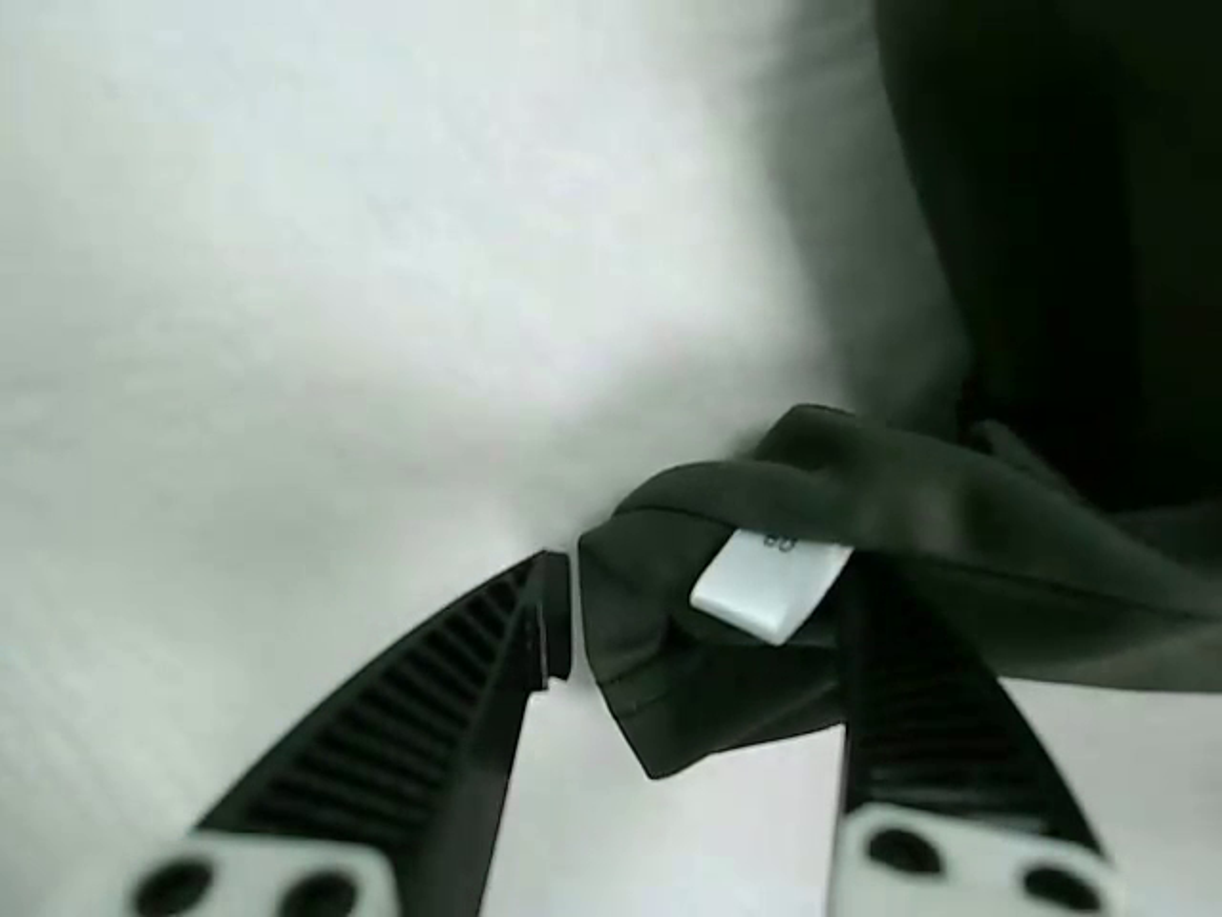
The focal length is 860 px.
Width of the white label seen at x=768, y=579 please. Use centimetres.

1.5 cm

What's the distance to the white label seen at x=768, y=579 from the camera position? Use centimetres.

11.6 cm

